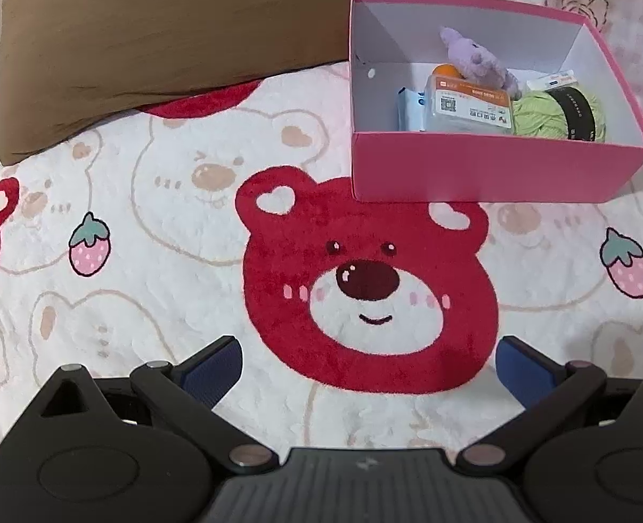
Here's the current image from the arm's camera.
Query: Estimate the true distance between the point at (172,320) and the point at (134,26).
Result: The 3D distance between the point at (172,320) and the point at (134,26) comes to 0.346 m.
Query: When you look at this picture and think about how far things are from the camera, which would you say is nearer, the point at (172,320) or the point at (193,71)?
Result: Of the point at (172,320) and the point at (193,71), nearest the camera position is the point at (172,320).
Query: Compare the depth of the point at (137,130) and the point at (407,320). Which is farther?
Result: In terms of distance to the camera, between the point at (137,130) and the point at (407,320) the larger belongs to the point at (137,130).
Query: What distance separates the point at (134,26) from the camera?
Result: The distance from the camera to the point at (134,26) comes out to 0.380 m.
Query: Tell me the distance from the camera to the point at (489,182).
Result: The point at (489,182) sits 0.333 m from the camera.
